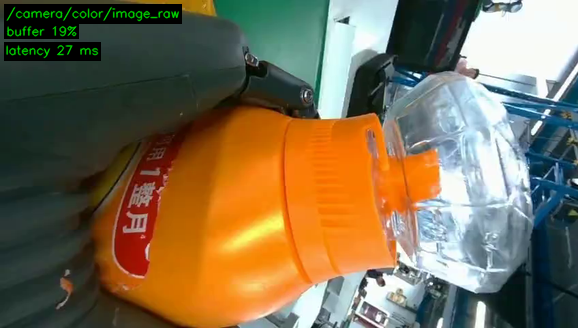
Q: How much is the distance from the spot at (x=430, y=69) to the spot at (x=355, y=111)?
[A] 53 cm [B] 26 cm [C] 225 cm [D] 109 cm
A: D
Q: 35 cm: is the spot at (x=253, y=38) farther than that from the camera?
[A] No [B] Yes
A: B
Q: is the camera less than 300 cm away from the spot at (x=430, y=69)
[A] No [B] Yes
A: B
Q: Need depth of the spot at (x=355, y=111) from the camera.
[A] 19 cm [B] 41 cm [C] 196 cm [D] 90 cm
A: D
